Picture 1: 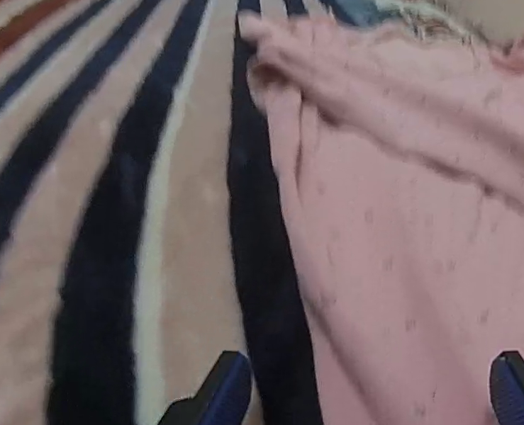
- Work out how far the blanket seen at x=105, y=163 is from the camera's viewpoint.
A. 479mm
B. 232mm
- B.
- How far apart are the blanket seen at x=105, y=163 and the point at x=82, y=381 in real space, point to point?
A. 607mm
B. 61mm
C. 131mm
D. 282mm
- C.
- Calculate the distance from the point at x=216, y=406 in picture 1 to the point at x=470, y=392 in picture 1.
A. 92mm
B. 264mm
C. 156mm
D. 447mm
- A.
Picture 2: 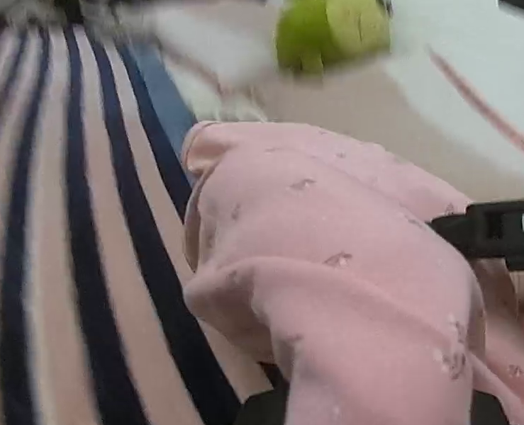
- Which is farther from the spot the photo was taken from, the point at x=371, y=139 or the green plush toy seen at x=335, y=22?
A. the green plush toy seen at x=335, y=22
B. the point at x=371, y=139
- A.
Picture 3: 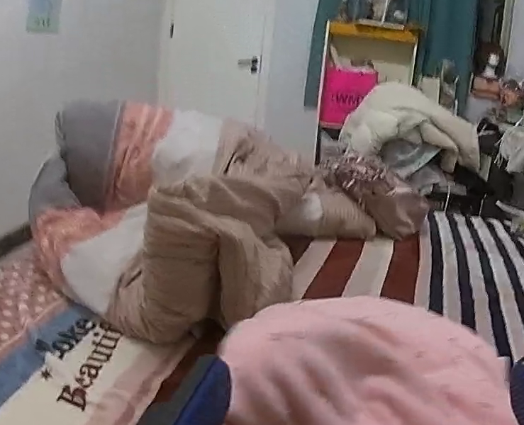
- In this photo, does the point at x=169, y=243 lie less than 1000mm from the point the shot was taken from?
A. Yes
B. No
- A.
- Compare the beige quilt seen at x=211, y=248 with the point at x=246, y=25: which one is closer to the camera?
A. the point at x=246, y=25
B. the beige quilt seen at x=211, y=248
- B.
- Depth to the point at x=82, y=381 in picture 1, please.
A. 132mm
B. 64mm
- A.
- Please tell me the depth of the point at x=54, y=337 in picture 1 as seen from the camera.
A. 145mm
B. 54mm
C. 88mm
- A.
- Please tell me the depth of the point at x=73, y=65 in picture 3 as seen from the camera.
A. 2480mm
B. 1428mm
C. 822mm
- A.
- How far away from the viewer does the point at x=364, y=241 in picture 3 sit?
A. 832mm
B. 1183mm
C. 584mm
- B.
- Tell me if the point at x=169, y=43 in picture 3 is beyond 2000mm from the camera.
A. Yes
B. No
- A.
